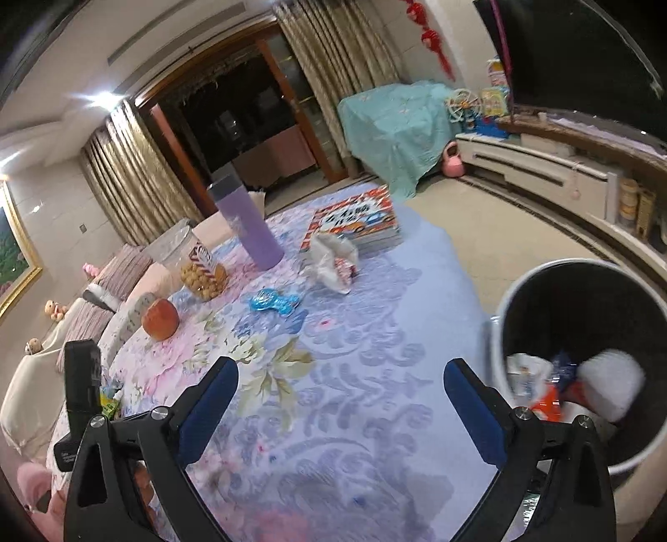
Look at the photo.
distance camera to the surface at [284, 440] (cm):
20.0
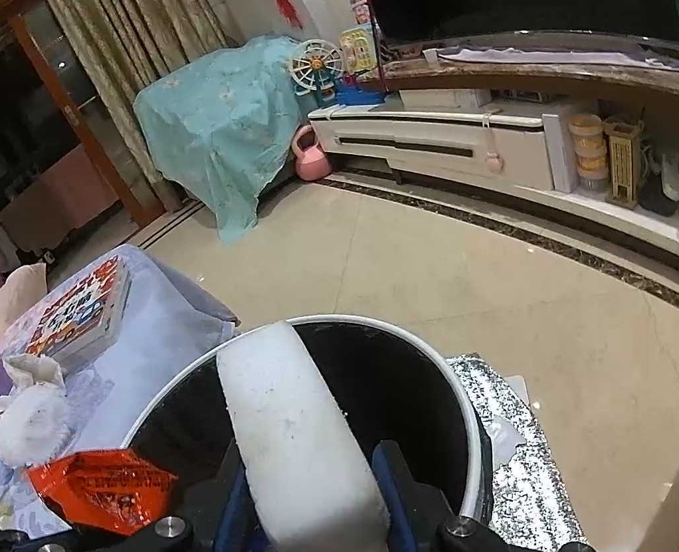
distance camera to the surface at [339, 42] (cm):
162.9
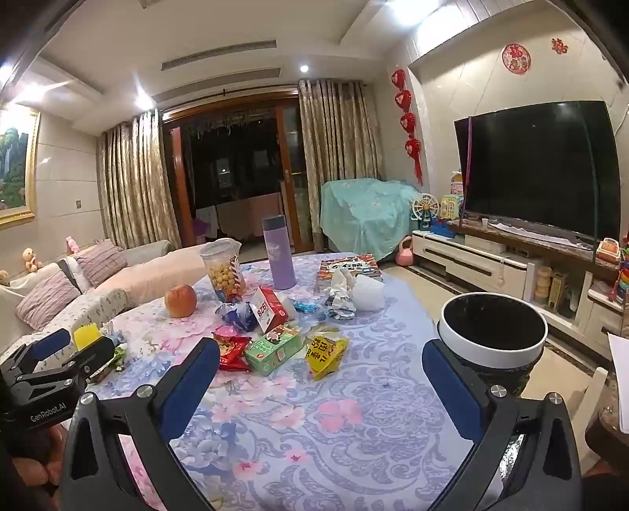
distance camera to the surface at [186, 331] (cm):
46.4
